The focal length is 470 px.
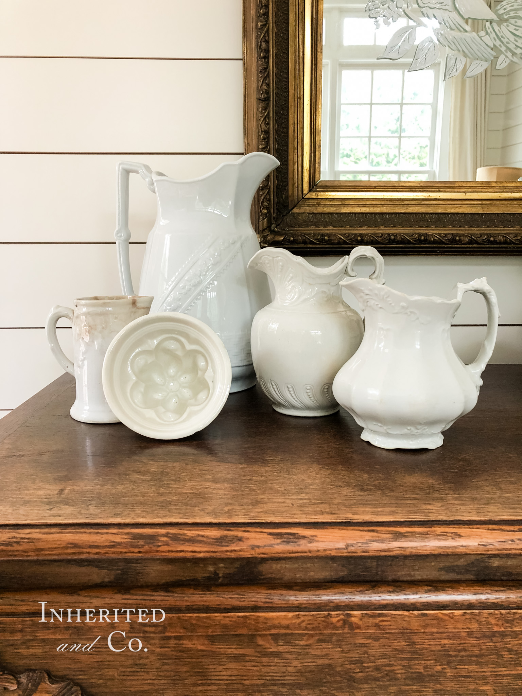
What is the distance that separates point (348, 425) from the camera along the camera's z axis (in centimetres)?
63

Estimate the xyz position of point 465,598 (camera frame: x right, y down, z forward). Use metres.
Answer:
(0.17, 0.20, 0.38)

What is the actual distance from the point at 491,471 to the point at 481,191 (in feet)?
2.11

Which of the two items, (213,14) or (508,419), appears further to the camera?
(213,14)

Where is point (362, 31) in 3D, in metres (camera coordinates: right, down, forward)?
(0.19, -0.58, 0.87)

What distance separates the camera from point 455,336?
1007mm

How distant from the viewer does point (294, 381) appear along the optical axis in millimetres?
628

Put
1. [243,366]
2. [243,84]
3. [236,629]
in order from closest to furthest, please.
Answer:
[236,629], [243,366], [243,84]

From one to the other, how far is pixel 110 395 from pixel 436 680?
0.42 metres

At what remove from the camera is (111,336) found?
2.02 feet

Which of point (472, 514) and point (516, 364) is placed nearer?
point (472, 514)

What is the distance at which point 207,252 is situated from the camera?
705 millimetres

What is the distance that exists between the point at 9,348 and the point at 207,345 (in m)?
0.64

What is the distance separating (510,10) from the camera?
86 cm

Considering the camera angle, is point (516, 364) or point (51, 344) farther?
point (516, 364)

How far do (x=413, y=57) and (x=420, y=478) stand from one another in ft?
2.60

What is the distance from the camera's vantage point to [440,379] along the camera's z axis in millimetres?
514

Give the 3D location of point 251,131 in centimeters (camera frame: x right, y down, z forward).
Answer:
(-2, -42, 91)

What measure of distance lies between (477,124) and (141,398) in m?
0.80

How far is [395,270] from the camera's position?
98cm

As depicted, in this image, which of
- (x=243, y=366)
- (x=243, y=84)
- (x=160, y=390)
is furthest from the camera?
(x=243, y=84)

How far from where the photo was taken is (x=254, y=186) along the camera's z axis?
2.43 ft

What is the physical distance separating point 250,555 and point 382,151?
79 centimetres
